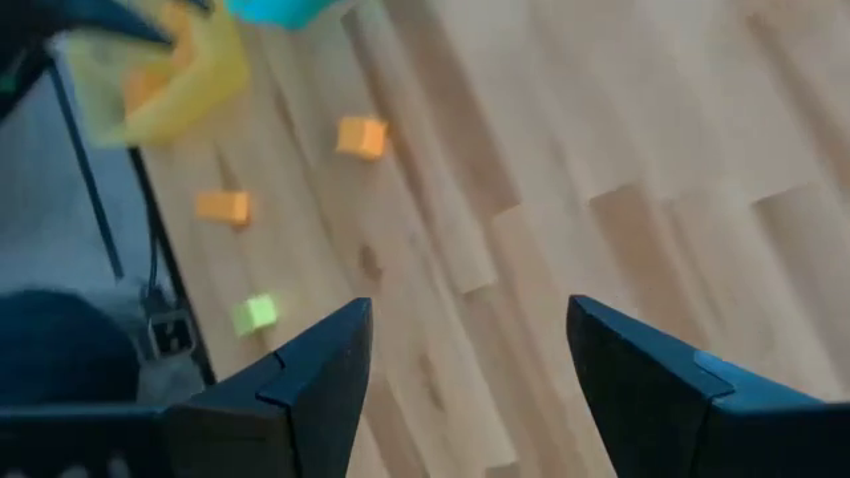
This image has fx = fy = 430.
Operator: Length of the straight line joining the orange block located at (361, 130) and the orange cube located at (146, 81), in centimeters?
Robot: 30.0cm
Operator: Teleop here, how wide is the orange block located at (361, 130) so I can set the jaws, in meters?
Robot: 0.041m
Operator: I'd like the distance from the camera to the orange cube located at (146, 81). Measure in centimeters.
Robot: 48.1cm
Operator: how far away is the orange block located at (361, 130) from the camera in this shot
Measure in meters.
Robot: 0.365m
